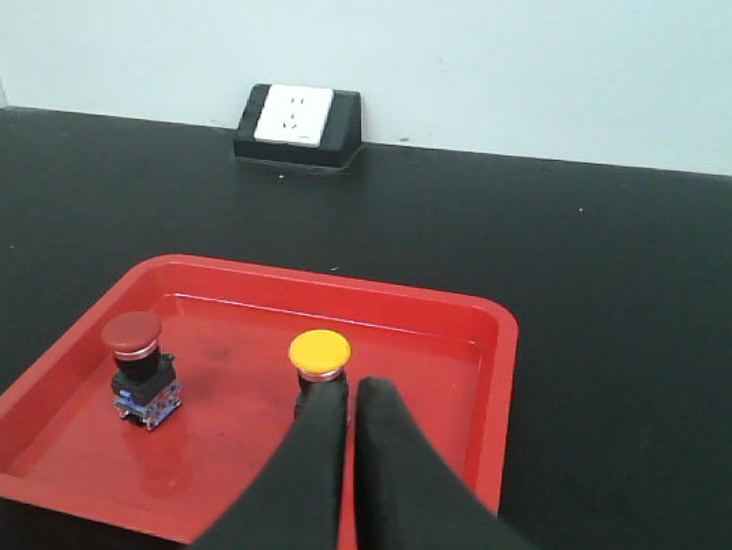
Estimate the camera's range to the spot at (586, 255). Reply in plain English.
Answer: The estimated depth of the spot at (586, 255) from the camera is 26.1 inches.
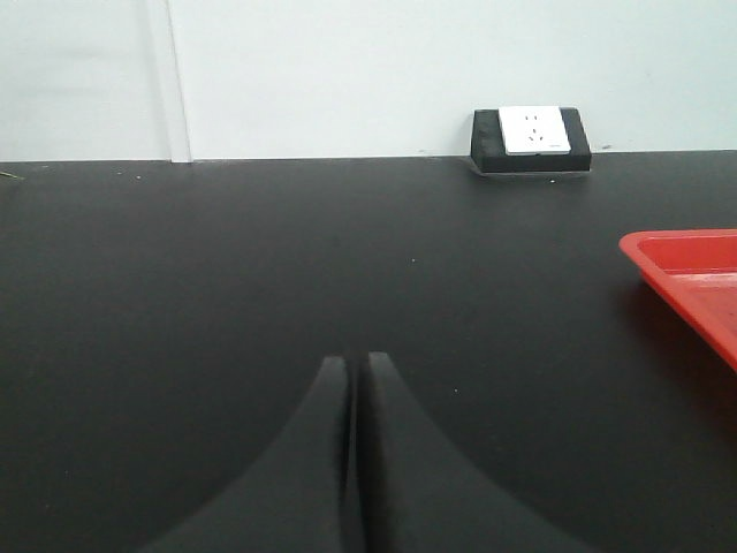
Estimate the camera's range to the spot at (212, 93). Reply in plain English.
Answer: The estimated depth of the spot at (212, 93) from the camera is 32.4 inches.
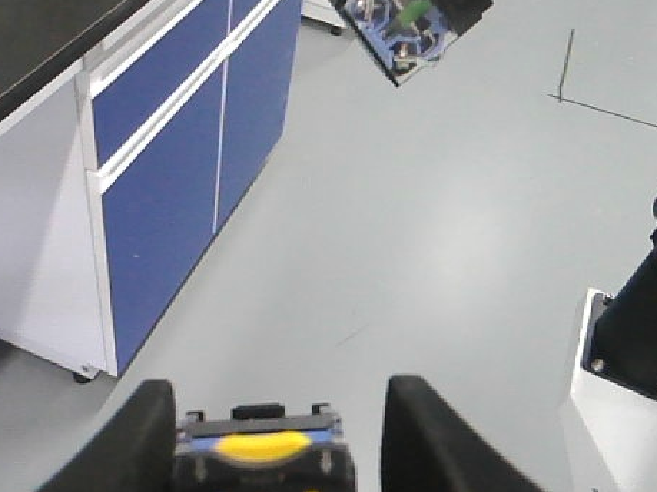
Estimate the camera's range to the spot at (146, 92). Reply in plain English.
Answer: The estimated depth of the spot at (146, 92) from the camera is 37.1 inches.
